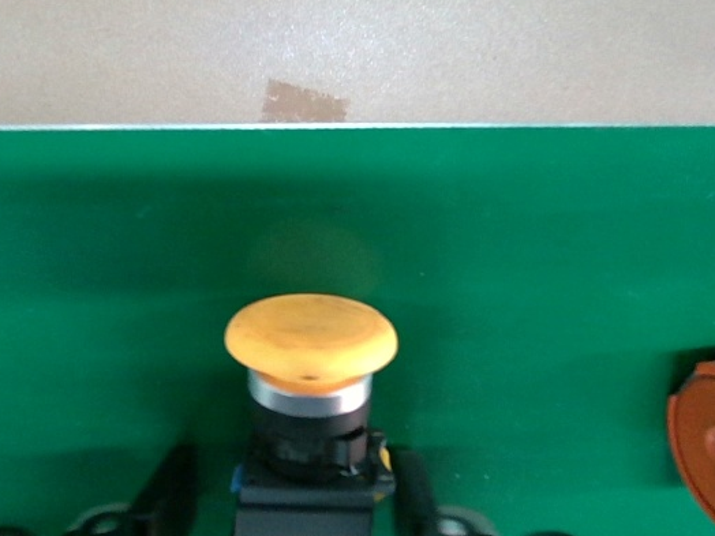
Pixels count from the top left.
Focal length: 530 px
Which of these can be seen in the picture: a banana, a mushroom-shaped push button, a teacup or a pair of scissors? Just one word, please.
Button

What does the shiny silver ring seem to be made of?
Metal, by the look of it

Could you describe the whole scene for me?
A mushroom-shaped button with a yellow cap, a silver collar and a black base stands in front of a green surface. A pale beige surface with a small brown patch runs along the top, and part of a rounded reddish-brown object shows at the right edge. Some dark, blurry parts are visible along the bottom.

Tell me how far into the scene point (231,518) sits, measured from the camera. Use inches. Leave out the unit.
5.7

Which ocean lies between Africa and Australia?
The Indian Ocean lies between Africa and Australia.

How far is point (273,263) from where the picture was taken? Use inches. Leave out the unit.
5.1

